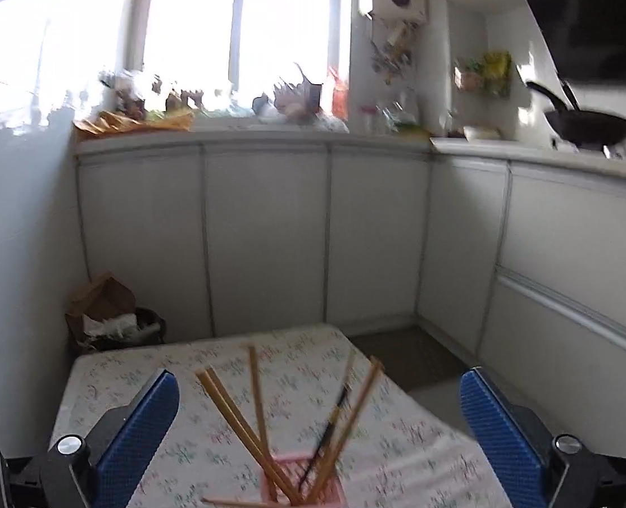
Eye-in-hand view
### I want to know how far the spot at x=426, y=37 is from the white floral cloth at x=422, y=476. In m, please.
Approx. 1.866 m.

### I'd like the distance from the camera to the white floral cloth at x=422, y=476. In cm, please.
Approx. 37.7 cm.

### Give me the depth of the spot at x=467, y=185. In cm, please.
Approx. 104.5 cm.

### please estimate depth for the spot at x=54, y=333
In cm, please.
Approx. 63.5 cm.

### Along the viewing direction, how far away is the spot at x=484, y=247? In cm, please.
Approx. 99.4 cm.

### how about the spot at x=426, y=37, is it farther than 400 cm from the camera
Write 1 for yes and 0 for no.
0

